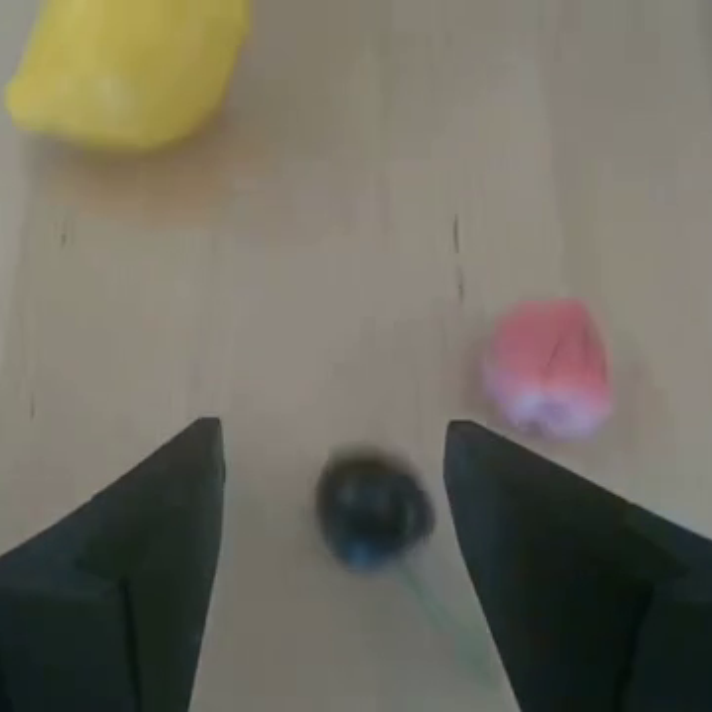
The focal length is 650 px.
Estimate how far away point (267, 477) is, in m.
0.14
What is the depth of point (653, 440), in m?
0.15
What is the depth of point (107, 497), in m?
0.08
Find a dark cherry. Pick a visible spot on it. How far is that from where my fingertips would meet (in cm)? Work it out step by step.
Where the fingertips would meet: pixel (329, 467), depth ≈ 10.9 cm
Dark cherry: pixel (374, 507), depth ≈ 12.5 cm
Forward = object depth − fingertip depth = 12.5 − 10.9 = 1.6 cm
Right of the fingertips ≈ 1.0 cm
Down from the fingertips ≈ 1.1 cm
Total distance = √(forward² + right² + down²) = √(1.6² + 1.0² + 1.1²) = 2.2 cm
